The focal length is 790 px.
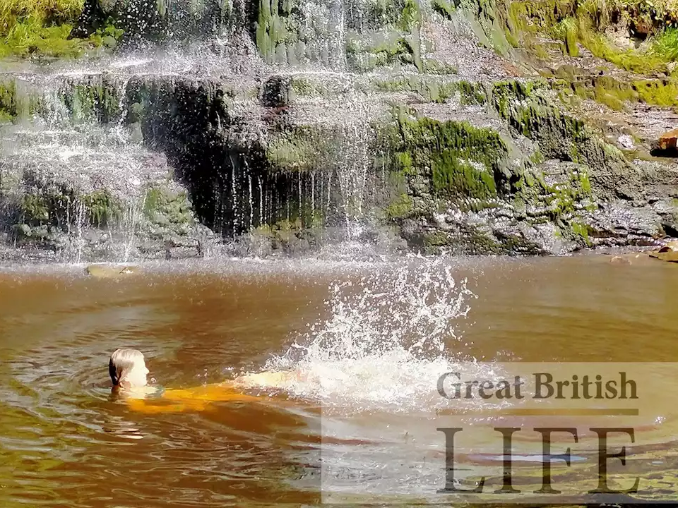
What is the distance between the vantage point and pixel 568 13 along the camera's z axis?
13695mm

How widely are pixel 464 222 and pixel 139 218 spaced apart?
410 centimetres

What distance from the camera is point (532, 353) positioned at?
519cm

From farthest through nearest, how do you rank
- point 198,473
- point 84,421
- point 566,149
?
point 566,149 > point 84,421 > point 198,473

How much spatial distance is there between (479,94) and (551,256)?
233 cm

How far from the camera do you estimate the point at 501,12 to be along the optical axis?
42.0 feet

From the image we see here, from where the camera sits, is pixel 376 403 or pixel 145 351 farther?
pixel 145 351

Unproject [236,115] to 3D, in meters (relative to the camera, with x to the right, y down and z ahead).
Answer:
(-1.28, -1.73, 9.75)

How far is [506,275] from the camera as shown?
328 inches

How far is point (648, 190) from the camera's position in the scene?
1062cm

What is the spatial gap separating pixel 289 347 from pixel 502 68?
25.7 ft

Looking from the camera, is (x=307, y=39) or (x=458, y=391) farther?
(x=307, y=39)

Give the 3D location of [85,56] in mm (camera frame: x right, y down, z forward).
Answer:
(-3950, -3080, 12123)

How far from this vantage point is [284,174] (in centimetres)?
978

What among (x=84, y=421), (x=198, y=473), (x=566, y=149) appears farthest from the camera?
(x=566, y=149)

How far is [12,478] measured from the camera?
3152mm

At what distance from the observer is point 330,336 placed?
18.8ft

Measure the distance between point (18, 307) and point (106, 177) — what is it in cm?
318

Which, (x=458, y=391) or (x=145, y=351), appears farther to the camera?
(x=145, y=351)

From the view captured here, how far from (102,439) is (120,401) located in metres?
0.60

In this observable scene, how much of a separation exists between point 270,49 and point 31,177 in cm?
402

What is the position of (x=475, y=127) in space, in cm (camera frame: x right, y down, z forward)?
(172, -160, 1002)

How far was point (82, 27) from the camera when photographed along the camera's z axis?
41.6ft
